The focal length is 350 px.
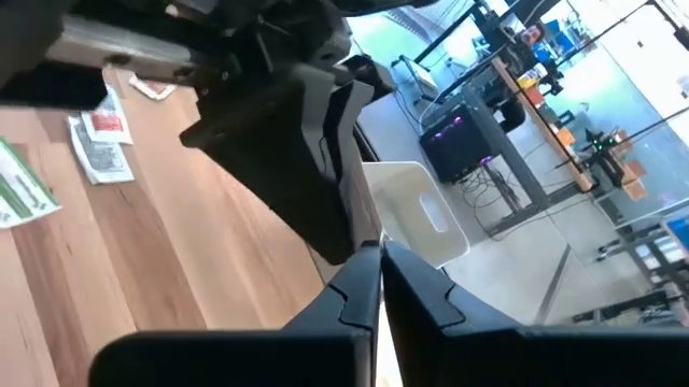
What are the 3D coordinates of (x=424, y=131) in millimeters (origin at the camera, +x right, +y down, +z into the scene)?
(678, -571, 3247)

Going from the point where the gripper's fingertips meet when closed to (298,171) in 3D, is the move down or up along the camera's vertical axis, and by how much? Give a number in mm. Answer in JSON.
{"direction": "up", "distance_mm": 27}

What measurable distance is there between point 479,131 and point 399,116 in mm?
706

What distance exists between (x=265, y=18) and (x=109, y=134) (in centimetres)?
23.7

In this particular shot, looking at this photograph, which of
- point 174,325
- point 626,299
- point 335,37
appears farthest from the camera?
point 626,299

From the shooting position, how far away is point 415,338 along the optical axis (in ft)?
0.230

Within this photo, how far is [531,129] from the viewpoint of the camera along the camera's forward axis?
3.007 meters

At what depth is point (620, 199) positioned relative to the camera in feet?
11.324

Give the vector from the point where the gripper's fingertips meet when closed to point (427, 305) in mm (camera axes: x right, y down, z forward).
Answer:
(4, 3, -44)

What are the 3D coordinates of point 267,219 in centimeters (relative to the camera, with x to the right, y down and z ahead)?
(-8.7, 2.8, 35.9)

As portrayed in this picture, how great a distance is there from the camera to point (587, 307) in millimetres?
3668

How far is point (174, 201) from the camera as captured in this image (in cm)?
29.9

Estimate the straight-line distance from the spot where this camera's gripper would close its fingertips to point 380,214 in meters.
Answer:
0.390

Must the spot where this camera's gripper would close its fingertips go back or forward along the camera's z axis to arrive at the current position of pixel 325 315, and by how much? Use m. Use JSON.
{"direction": "back", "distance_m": 0.048}

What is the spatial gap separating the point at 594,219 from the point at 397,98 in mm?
2639

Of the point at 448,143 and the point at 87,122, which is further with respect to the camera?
the point at 448,143

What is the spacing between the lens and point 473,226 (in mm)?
2952

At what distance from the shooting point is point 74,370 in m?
0.202

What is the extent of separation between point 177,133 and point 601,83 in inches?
153.15

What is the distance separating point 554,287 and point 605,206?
103.8 cm

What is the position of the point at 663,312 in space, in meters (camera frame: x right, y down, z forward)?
(2.823, 1.086, 3.120)

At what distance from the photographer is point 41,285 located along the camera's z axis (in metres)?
0.211

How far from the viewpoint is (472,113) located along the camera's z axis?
282.4 cm

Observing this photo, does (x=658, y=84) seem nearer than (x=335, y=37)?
No

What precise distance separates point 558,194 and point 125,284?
3.245 meters

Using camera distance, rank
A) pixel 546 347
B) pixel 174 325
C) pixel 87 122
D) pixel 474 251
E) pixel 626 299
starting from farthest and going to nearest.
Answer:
pixel 626 299, pixel 474 251, pixel 87 122, pixel 174 325, pixel 546 347

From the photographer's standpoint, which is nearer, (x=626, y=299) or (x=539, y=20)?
(x=539, y=20)
